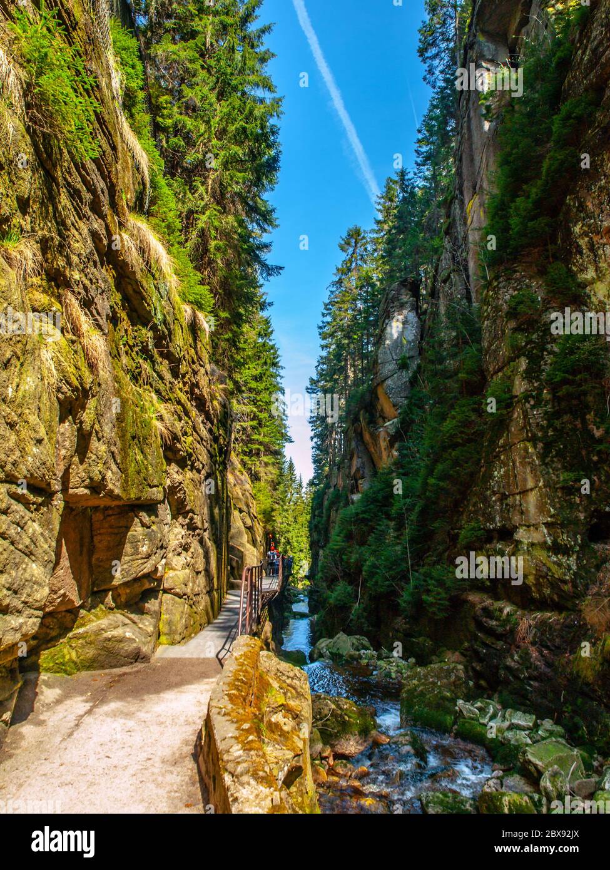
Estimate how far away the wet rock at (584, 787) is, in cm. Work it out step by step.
Edge pixels: (571, 788), (596, 788)
True span ≈ 32.9 cm
Span in pixels = 596 − 571 = 25 px
Focal length ≈ 400 px
Distance = focal length × true span / span in pixels = 400 × 32.9 / 25 = 526.4 cm
